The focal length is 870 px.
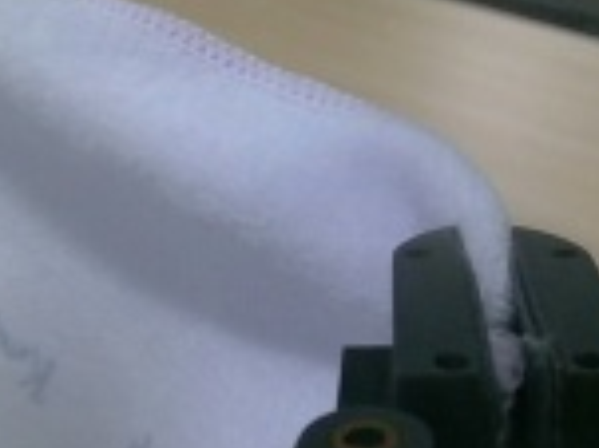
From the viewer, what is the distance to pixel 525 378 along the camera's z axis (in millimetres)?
84

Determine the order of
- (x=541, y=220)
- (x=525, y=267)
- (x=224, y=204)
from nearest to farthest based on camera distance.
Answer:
(x=525, y=267) → (x=224, y=204) → (x=541, y=220)

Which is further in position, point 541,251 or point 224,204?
point 224,204

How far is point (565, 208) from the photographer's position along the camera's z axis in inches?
13.92

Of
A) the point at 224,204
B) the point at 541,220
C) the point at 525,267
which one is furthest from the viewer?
the point at 541,220

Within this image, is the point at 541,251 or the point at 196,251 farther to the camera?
the point at 196,251

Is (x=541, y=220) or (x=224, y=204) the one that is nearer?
(x=224, y=204)

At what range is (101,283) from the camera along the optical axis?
164 millimetres

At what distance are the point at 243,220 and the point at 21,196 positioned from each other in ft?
0.172

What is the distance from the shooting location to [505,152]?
0.388 meters

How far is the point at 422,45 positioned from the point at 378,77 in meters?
0.035

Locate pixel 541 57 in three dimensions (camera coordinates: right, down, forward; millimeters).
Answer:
(125, -86, 435)

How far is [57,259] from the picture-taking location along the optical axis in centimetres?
16.9

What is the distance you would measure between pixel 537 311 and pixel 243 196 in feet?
0.228

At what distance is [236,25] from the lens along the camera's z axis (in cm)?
52.8

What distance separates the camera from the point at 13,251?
0.566 feet

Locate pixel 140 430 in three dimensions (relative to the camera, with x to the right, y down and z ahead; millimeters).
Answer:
(-26, 35, 149)

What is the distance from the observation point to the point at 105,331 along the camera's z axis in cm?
16.1

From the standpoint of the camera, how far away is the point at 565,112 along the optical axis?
0.398 meters

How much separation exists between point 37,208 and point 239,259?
4.8 centimetres

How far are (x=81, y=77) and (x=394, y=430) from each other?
0.121 m

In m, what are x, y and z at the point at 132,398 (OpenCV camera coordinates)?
(-0.028, 0.030, 0.153)

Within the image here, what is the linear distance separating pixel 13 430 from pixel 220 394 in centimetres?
4.4
